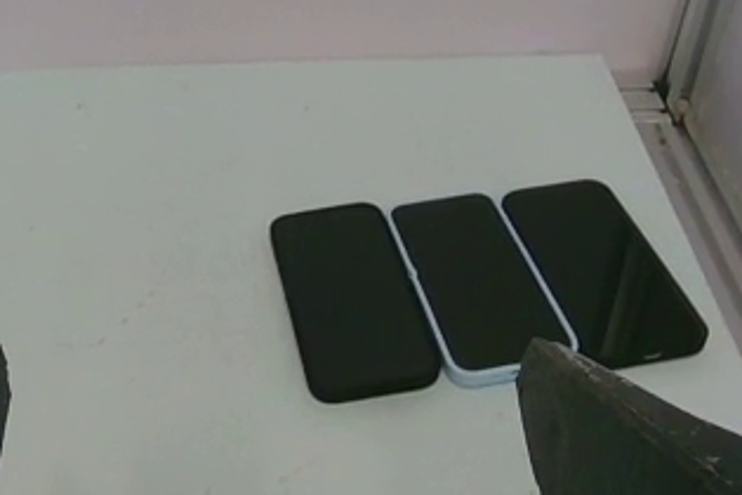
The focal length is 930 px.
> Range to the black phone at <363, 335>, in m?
0.527
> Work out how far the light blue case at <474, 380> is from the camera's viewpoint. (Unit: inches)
19.9
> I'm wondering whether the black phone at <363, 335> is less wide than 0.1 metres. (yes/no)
yes
